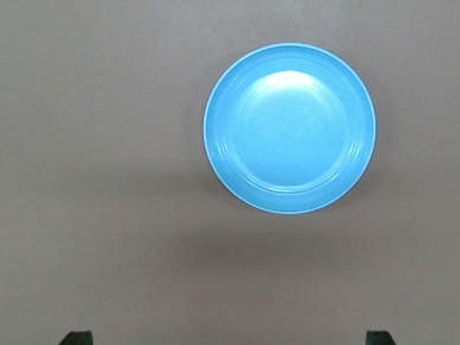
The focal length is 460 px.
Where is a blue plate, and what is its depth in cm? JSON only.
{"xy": [288, 130], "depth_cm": 54.9}
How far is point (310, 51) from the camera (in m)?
0.517
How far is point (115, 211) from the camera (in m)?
0.575
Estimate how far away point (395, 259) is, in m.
0.585
